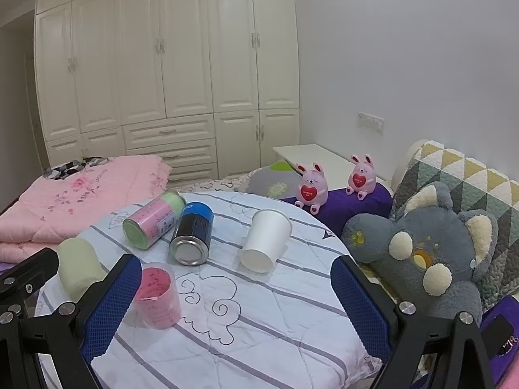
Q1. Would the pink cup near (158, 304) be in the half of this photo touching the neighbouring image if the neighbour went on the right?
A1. no

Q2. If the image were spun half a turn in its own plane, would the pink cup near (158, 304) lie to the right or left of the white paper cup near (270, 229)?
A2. right

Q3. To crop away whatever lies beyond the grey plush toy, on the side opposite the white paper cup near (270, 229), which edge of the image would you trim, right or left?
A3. right

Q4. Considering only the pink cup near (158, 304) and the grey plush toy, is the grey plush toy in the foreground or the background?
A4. the background

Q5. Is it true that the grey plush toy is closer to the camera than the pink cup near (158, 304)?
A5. no

